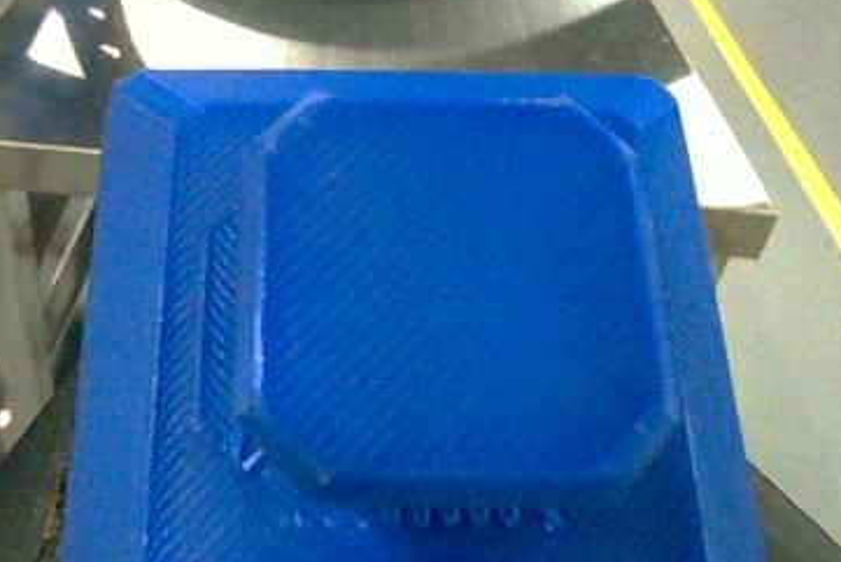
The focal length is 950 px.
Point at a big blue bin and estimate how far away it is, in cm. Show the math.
Location: (408, 439)
Edge pixels: (80, 383), (730, 383)
Size in the image = 730 - 80 = 650 px
True size: about 4.5 cm
Depth = focal length * true size / size in the image = 950 * 4.5 / 650 = 6.6 cm
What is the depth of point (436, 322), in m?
0.063
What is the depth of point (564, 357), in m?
0.062
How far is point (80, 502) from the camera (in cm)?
6.2
